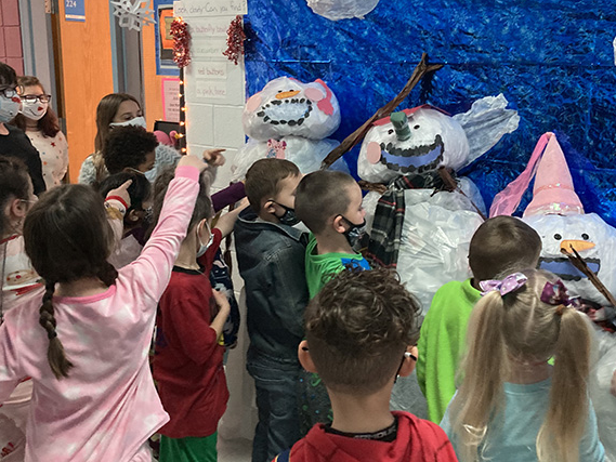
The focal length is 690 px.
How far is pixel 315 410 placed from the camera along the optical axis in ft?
6.90

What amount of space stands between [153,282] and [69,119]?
3908 mm

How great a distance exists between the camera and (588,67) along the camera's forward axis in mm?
2070

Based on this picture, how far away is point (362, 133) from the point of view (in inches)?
98.4

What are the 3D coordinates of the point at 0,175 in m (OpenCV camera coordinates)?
(-0.70, -0.13, 1.60)

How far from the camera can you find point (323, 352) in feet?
3.49

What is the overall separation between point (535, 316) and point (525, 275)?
0.09 metres

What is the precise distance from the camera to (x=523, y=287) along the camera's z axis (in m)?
1.24

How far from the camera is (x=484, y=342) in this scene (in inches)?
49.3

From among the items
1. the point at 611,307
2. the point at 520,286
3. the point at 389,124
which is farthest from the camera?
the point at 389,124

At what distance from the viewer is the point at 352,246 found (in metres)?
2.09

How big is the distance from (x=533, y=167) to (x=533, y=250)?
698 mm

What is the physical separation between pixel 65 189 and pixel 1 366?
1.24ft

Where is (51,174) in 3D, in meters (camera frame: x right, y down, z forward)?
(-1.19, -0.26, 3.28)

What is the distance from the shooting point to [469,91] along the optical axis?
2.36m

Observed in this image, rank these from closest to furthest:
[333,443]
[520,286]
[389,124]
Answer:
1. [333,443]
2. [520,286]
3. [389,124]

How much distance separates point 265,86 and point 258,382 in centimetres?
120

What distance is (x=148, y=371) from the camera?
1.61 m

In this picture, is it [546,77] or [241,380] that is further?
[241,380]

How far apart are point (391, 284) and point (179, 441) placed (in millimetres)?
1093

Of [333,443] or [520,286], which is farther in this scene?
[520,286]

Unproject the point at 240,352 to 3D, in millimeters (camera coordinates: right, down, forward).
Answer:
(-247, 449, 2589)

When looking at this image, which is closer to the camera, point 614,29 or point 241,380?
point 614,29
